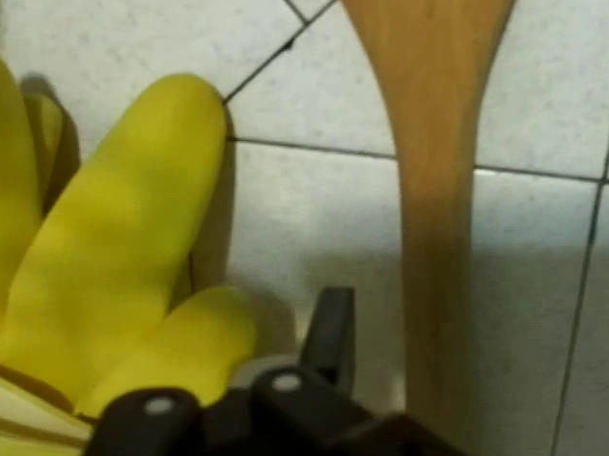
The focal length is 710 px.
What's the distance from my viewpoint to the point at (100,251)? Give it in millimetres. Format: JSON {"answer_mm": 168}
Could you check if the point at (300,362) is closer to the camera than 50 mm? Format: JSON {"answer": false}
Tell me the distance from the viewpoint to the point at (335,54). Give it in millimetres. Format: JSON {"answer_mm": 177}
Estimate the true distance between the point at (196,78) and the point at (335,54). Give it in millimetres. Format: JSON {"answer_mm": 35}
